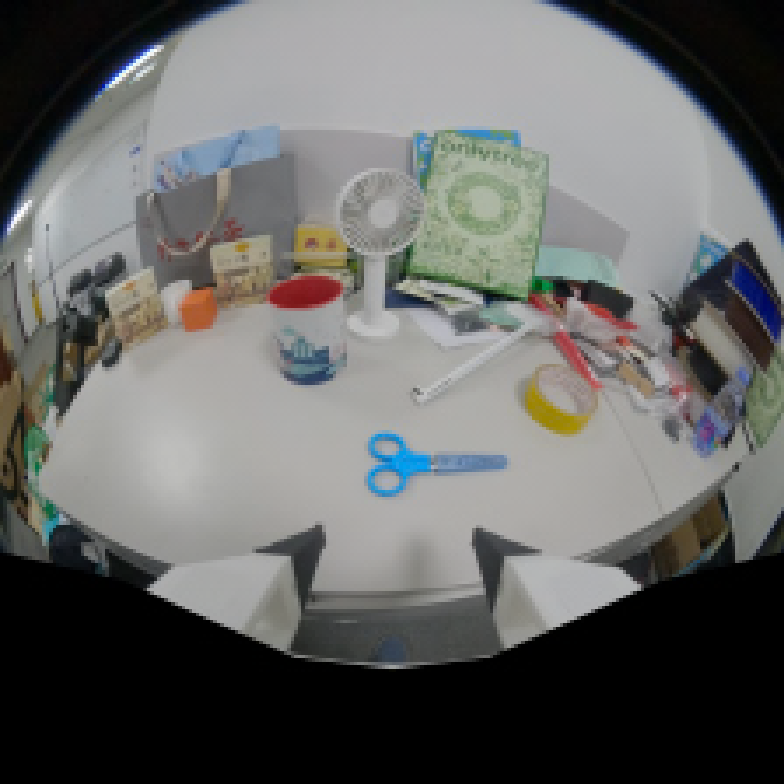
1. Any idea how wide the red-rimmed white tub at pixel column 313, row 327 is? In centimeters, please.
6.6
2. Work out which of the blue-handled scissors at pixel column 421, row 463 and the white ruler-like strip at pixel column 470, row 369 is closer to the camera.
blue-handled scissors
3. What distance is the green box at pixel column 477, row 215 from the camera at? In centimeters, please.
42.2
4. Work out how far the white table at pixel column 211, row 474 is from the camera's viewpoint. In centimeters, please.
23.8
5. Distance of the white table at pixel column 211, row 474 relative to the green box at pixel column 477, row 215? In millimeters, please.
508
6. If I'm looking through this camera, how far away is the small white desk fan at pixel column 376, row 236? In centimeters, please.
31.3
